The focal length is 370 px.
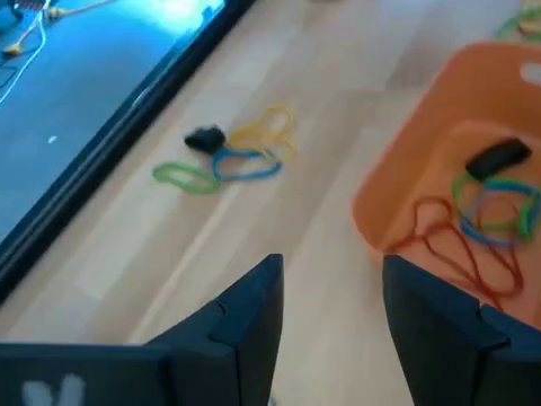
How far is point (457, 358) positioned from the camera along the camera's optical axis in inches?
2.47

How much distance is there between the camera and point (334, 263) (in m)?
0.29

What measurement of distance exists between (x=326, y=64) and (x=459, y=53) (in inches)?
6.95

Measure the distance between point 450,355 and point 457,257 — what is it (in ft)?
0.75

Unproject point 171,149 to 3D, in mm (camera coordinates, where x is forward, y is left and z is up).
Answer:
(412, 109, 59)

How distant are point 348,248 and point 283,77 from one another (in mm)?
233

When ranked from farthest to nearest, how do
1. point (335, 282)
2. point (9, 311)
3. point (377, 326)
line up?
point (9, 311)
point (335, 282)
point (377, 326)

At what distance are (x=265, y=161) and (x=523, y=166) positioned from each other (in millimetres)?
229

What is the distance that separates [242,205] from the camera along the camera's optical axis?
0.35 meters

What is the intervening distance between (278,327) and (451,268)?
0.22 meters

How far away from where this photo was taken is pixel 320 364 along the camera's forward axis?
0.26 metres

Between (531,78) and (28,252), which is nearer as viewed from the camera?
(531,78)

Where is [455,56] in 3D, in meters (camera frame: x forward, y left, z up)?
(0.273, -0.142, 0.112)

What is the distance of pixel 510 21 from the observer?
1.266ft

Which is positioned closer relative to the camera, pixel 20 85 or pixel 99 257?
pixel 99 257

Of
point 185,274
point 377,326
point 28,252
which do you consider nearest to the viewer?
point 377,326

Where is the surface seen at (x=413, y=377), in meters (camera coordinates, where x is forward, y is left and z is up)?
(0.082, -0.033, -0.040)

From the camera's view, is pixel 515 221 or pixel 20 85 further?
pixel 20 85

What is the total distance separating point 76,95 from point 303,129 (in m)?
1.56

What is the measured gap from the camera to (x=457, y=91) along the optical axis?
0.29 meters

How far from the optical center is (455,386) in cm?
6.4

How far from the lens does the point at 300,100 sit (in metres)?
0.40

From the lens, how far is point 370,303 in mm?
270
